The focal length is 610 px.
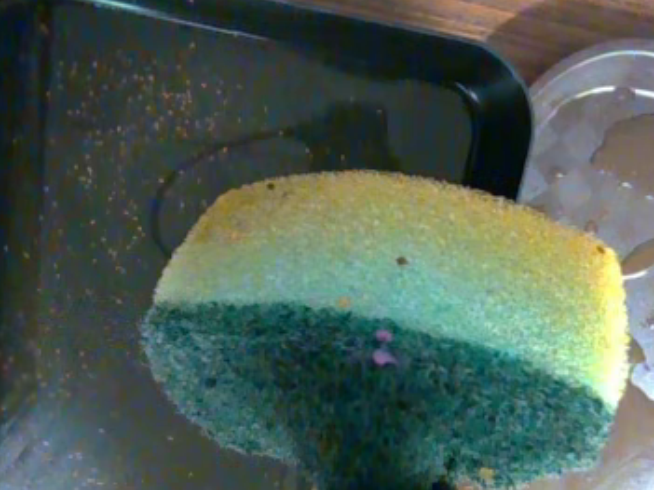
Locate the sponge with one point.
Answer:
(395,341)

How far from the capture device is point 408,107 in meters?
0.215

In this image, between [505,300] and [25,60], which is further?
[25,60]

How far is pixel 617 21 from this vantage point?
0.687ft

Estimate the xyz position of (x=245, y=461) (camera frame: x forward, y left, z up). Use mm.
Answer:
(241, 32, -85)

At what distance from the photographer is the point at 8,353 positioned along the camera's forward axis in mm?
236

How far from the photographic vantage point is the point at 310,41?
0.686ft

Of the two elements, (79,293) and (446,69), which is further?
(79,293)

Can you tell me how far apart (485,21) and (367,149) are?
0.201 feet

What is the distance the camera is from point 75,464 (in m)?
0.243

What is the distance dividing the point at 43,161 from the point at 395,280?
0.645 ft

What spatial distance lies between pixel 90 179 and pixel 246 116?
6.0 centimetres

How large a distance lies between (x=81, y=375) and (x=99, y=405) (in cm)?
1.3

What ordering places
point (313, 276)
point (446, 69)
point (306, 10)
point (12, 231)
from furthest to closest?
1. point (12, 231)
2. point (446, 69)
3. point (306, 10)
4. point (313, 276)

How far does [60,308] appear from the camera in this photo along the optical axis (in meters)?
0.233

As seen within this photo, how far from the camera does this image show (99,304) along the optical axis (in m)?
0.232

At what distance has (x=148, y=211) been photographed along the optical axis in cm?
22.6

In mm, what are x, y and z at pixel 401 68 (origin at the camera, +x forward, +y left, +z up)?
(209, -26, 61)
